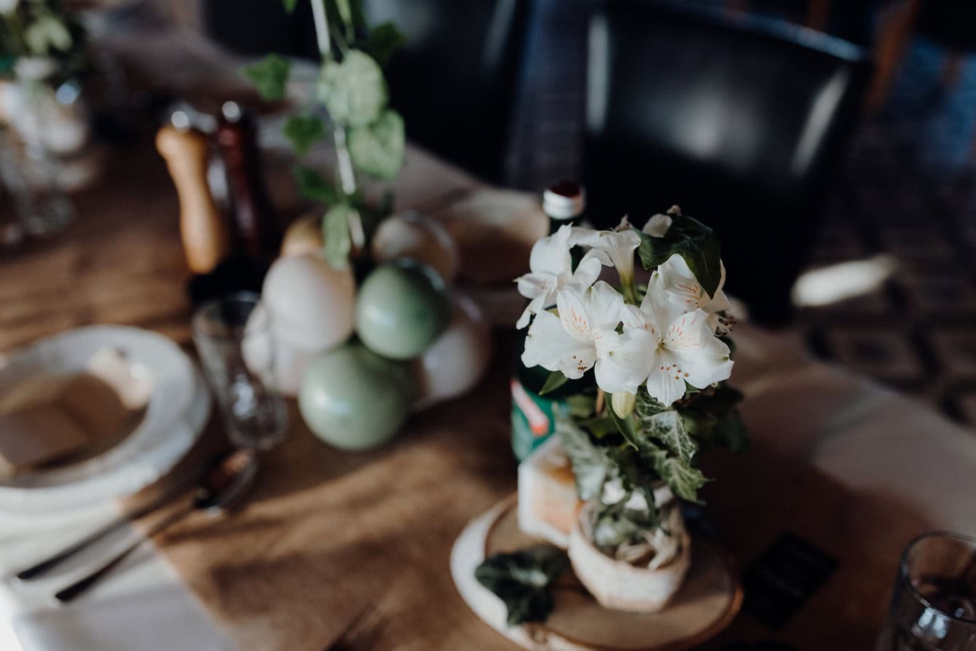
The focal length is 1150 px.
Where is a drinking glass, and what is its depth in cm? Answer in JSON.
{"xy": [242, 368], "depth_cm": 89.8}
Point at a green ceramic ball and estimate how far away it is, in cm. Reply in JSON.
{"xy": [355, 397], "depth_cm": 83.5}
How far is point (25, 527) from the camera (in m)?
0.817
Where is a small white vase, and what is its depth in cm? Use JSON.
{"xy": [624, 574], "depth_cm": 72.1}
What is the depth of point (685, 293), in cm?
61.6
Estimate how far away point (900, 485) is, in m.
0.841
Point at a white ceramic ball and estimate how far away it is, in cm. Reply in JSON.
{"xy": [454, 355], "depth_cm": 88.2}
